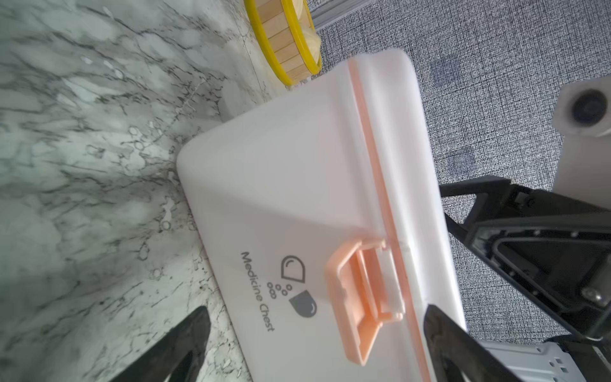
Operator: How far away from the viewer does the point at [307, 317] sit (centimeters)? Tell me briefly.
Robot: Around 12.9cm.
Operator: What is the Euclidean distance between the point at [514, 138] and the point at [78, 22] (centimeters)? Tell me briefly.
Robot: It comes to 75.1cm.
Operator: From where this photo was taken, how far away is the point at [92, 176] (centimeters)? Tell me briefly.
Robot: About 10.1cm from the camera.
Operator: is the point at [514, 138] more distant from the lens than the point at [78, 22]
True or false?
Robot: True
Operator: At what distance from the camera does the point at [334, 224] appear (centimeters)? Tell me briefly.
Robot: The camera is 11.3cm from the point at [334, 224].
Operator: Say whether the point at [530, 117] is located less than 30cm from the camera that shot this. True or false?
Robot: False
